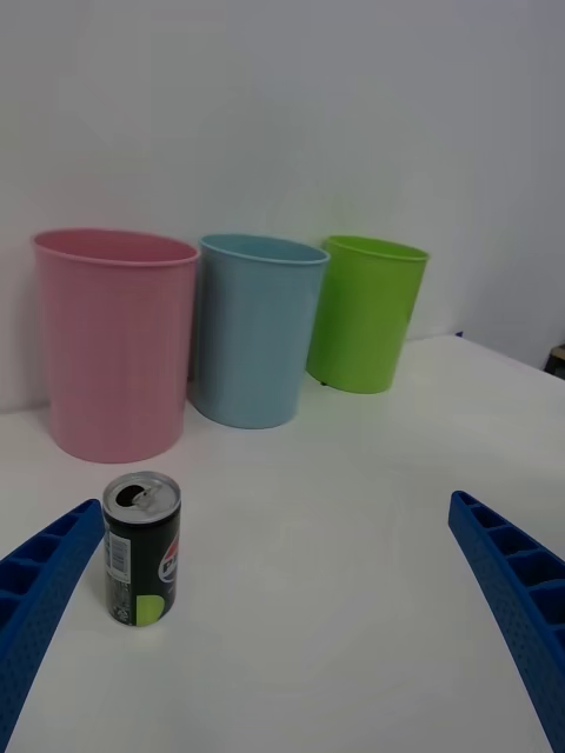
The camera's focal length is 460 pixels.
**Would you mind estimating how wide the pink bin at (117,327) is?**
14.5 cm

